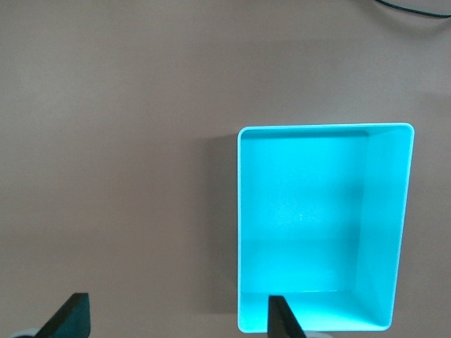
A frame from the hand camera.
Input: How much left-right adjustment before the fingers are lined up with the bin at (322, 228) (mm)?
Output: 232 millimetres right
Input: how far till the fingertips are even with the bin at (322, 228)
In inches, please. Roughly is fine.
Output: about 15 inches
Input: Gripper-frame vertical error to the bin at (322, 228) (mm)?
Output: 53 millimetres down
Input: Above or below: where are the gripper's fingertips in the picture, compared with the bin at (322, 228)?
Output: below
